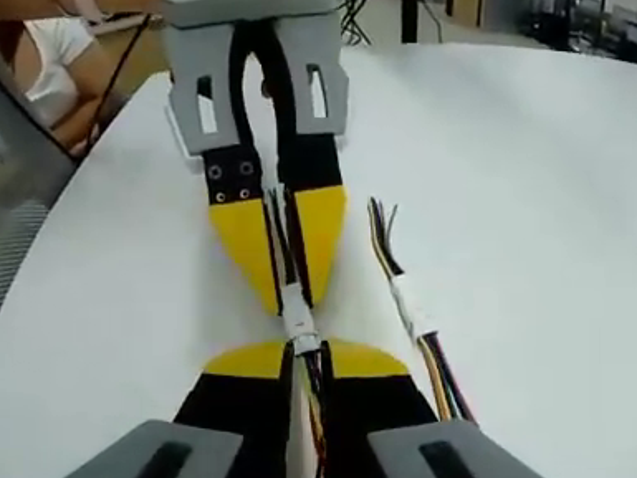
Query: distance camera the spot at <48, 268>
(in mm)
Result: It's roughly 182mm from the lens.
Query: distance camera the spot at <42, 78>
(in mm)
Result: It's roughly 439mm from the lens.
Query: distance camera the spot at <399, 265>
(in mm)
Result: It's roughly 180mm from the lens.
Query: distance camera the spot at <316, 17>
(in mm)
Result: It's roughly 133mm from the lens.
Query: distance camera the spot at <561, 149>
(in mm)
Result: It's roughly 254mm from the lens.
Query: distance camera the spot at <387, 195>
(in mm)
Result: It's roughly 222mm from the lens.
